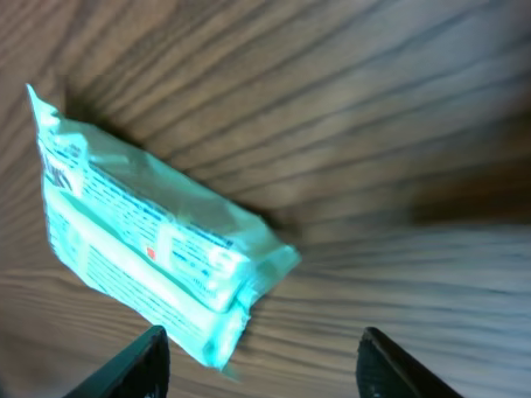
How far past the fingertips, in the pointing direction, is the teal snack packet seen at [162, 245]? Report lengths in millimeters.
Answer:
44 millimeters.
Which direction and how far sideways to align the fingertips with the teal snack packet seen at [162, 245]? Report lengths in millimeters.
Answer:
35 millimeters to the left.
